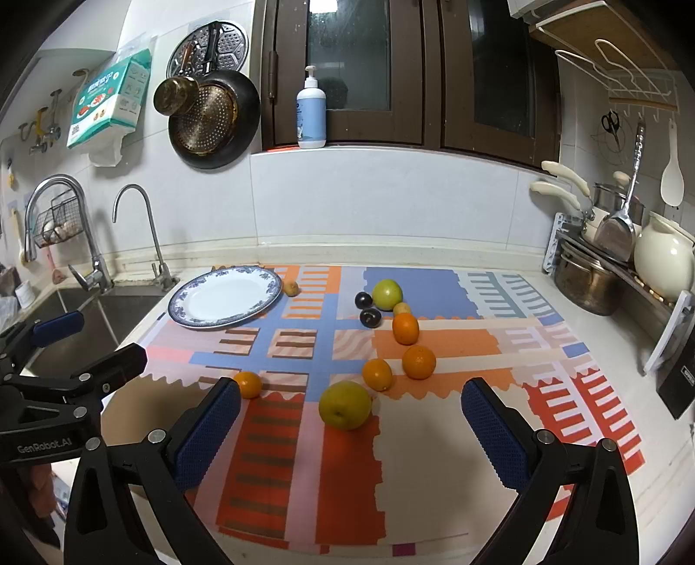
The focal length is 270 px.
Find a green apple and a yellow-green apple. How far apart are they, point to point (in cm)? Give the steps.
Green apple: at (388, 294), depth ≈ 40.1 cm
Yellow-green apple: at (345, 405), depth ≈ 22.4 cm
Gap in the image plane ≈ 11.7 cm
Depth gap = 40.1 - 22.4 = 17.7 cm
Straight-line distance = √(gap in the image plane² + depth gap²) = √(11.7² + 17.7²) = 21.2 cm
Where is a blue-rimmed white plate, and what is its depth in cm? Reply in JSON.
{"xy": [226, 297], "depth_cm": 45.7}
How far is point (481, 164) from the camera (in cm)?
47.0
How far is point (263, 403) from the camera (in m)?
0.266
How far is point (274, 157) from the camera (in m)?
0.476
